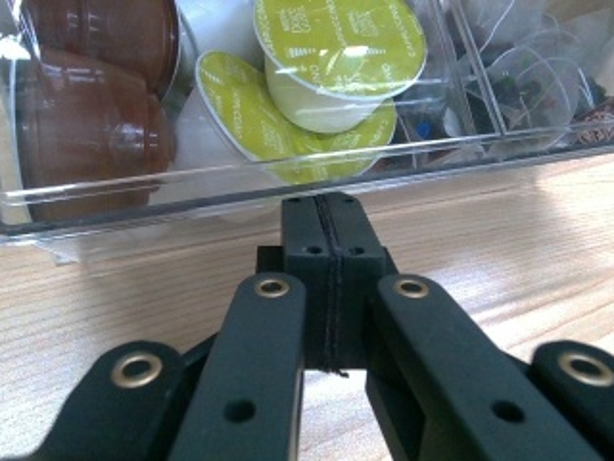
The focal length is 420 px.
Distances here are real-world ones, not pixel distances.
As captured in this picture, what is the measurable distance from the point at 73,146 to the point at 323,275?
0.216 feet

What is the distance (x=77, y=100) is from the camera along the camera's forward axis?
0.098 m

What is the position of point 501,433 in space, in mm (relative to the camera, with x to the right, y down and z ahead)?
(22, 23, 49)

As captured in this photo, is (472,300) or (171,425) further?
(472,300)

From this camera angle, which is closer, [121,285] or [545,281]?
[121,285]

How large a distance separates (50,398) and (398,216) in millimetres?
166

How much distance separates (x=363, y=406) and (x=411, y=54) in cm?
12.1

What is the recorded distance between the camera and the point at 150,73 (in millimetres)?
128

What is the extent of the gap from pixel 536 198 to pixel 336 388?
0.168 metres

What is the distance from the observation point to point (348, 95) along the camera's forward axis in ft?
0.377

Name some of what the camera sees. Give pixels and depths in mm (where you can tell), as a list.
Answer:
- clear plastic organiser box (171,196)
- green-lidded coffee capsules (334,58): 118 mm

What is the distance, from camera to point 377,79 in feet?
0.389

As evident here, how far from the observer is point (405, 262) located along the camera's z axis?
197 millimetres

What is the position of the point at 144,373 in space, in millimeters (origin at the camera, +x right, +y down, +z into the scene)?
(-23, 21, 59)

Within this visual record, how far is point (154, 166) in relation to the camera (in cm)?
10.8

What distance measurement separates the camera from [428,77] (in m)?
0.166

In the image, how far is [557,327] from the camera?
0.193m

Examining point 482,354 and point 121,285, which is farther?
point 121,285
